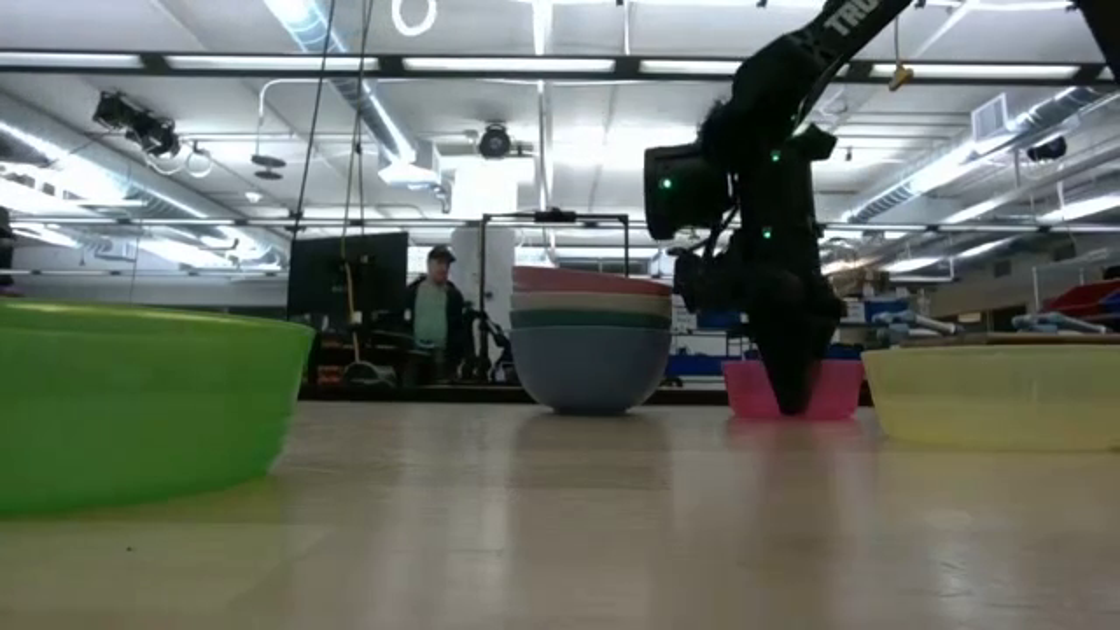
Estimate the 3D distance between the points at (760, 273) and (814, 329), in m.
0.075
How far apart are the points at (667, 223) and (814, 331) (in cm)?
14.2
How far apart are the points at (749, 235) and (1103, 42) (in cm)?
28.7
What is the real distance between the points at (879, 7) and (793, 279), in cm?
24.1
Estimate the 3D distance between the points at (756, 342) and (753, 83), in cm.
19.5
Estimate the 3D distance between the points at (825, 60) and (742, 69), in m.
0.060
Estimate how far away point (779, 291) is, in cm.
36.0
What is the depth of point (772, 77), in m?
0.427
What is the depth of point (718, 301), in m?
0.384
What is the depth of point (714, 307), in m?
0.386
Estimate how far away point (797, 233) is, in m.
0.427
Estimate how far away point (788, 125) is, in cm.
45.8
